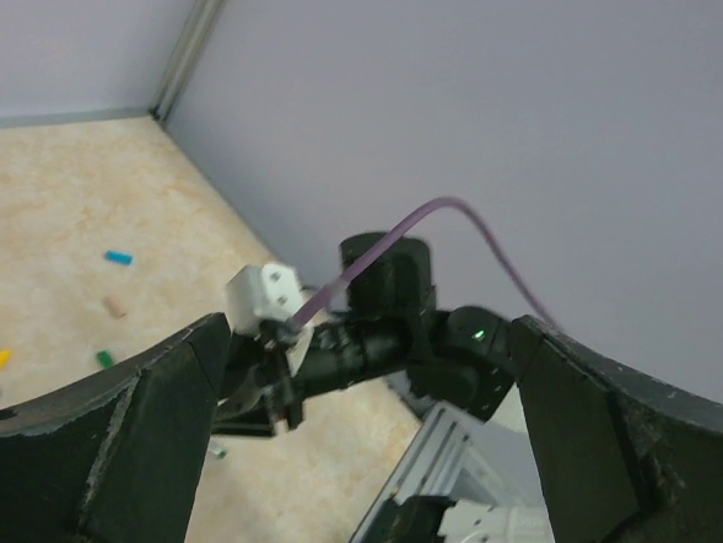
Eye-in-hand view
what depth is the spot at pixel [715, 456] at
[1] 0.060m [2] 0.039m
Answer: 1
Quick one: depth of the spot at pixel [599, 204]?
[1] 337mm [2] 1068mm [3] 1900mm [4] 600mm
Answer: 4
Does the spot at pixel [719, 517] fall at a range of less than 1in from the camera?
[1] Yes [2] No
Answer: 2
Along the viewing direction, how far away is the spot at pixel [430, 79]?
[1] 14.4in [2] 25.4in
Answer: 2
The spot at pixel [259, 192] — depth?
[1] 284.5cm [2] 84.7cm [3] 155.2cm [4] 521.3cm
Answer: 2
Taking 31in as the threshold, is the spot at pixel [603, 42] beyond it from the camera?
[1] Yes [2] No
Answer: 2
